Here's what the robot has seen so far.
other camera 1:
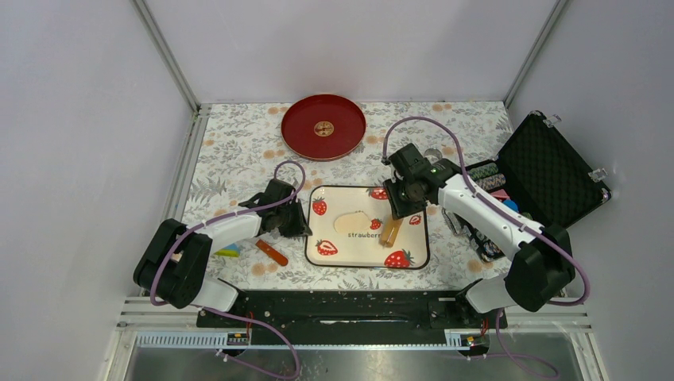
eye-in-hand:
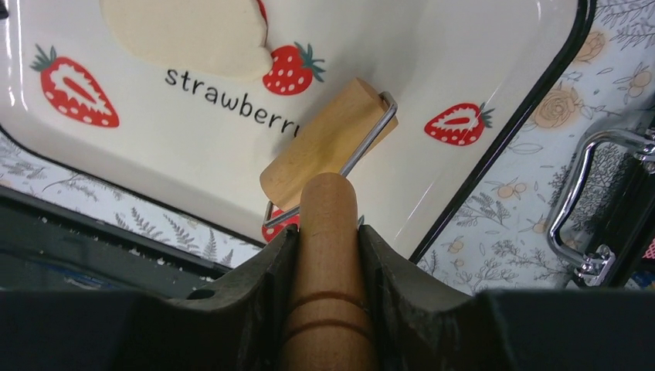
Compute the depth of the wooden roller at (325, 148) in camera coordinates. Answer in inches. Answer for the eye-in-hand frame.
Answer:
about 8.3 in
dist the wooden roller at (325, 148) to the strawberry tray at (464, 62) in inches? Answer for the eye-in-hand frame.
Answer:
about 4.1 in
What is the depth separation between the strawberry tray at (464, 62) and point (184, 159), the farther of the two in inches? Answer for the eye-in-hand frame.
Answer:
about 2.2 in
